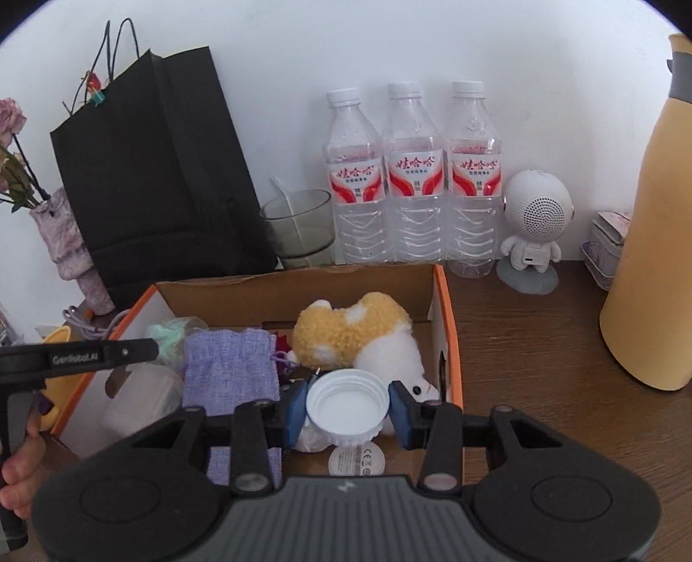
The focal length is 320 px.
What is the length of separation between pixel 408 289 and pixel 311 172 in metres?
0.19

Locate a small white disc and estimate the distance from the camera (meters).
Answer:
[357,461], 0.214 meters

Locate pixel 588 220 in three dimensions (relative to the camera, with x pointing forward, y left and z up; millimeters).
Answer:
(329, -322, 123)

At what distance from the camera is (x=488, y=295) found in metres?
0.34

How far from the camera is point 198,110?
263 millimetres

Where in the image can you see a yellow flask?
(648, 260)

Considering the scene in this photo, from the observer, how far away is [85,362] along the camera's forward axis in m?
0.14

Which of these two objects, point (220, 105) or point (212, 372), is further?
point (220, 105)

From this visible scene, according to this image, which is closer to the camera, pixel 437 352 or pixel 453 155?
pixel 437 352

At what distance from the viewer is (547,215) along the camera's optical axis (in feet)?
0.90

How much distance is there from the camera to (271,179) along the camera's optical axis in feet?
1.25

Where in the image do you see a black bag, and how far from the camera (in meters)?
(159,173), 0.266 meters

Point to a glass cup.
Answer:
(300,229)

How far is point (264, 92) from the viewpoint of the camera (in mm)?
302

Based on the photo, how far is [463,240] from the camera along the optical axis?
0.34 meters

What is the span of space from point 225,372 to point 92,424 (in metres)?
0.17

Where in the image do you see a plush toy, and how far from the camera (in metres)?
(359,329), 0.256 metres

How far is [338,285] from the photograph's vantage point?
30.7 cm

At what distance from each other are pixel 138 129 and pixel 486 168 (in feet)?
1.17

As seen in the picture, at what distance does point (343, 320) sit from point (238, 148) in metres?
0.26

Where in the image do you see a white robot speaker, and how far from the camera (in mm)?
(534,216), 283 mm

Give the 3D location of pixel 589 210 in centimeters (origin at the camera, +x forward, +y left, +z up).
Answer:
(32.0, -31.9, 13.4)

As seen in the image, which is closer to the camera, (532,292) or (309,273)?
(309,273)
